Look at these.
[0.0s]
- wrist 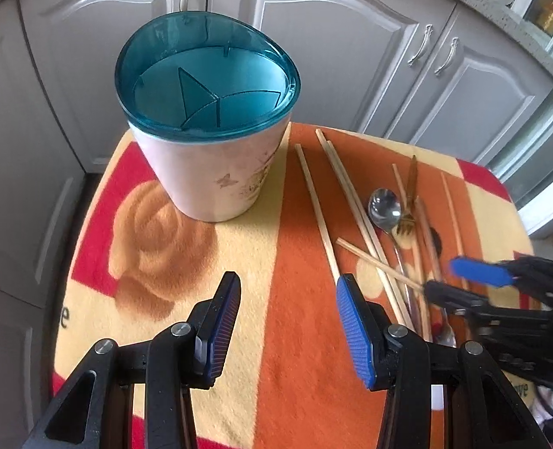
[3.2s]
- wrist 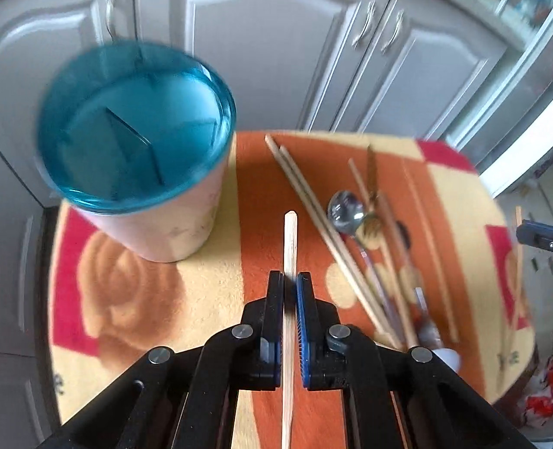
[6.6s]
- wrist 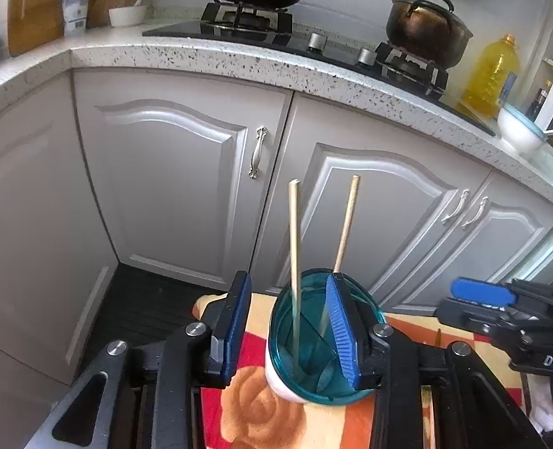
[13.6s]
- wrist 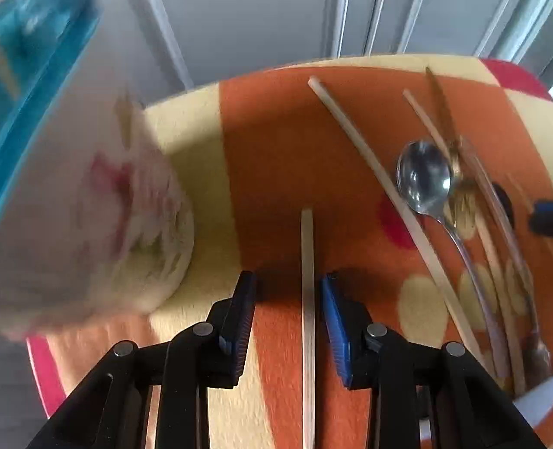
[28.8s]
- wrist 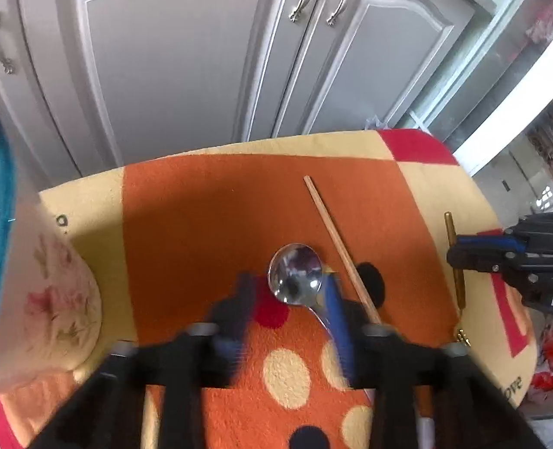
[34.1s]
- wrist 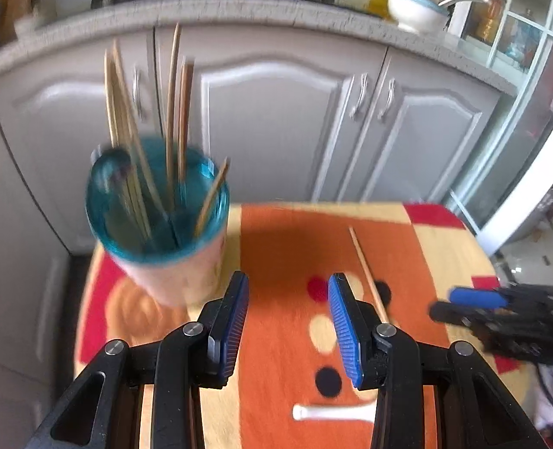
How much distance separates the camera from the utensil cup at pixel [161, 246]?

Approximately 0.218 metres.

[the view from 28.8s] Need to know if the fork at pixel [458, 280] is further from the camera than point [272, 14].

Nope.

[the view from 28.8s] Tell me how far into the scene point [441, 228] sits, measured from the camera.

Approximately 0.237 metres.

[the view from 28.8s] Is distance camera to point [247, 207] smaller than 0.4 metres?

Yep.

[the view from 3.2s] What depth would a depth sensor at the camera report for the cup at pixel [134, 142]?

Approximately 0.167 metres.

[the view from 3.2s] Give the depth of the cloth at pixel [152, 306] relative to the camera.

Approximately 0.194 metres.

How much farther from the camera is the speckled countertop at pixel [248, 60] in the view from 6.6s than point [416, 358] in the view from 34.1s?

0.267 metres.

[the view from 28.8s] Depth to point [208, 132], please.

Approximately 0.517 metres.

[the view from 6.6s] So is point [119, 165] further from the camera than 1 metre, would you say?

Nope.

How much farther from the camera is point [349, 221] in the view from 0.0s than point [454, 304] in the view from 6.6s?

0.113 metres.

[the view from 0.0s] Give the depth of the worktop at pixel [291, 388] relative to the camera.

Approximately 0.175 metres.

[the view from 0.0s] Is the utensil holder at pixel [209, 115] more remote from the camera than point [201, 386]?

Yep.

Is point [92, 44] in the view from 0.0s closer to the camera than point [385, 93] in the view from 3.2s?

Yep.

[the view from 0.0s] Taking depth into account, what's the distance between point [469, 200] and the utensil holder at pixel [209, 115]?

Approximately 0.343 metres.

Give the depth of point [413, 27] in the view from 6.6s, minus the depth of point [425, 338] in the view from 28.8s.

0.250 metres.

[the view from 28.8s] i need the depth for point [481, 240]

Approximately 0.147 metres.

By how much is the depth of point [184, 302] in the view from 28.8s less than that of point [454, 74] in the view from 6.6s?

0.560 metres.

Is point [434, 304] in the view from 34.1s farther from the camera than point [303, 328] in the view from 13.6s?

Yep.

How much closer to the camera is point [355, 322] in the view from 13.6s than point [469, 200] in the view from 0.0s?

0.215 metres.

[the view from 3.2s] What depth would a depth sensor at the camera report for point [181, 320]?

Approximately 0.194 metres.

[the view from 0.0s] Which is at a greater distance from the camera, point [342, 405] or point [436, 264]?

Point [436, 264].

